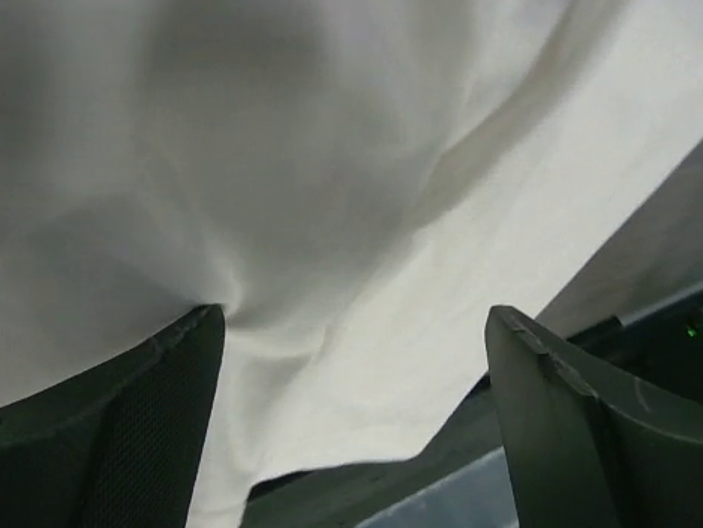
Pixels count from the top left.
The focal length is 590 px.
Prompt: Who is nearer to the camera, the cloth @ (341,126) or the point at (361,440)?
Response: The cloth @ (341,126)

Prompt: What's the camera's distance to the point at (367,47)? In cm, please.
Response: About 11.5 cm

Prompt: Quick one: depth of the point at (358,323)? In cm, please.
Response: About 18.8 cm

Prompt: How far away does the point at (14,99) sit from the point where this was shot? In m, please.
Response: About 0.091 m

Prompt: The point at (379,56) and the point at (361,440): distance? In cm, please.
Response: About 17.5 cm

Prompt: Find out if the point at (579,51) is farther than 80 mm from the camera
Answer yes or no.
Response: Yes

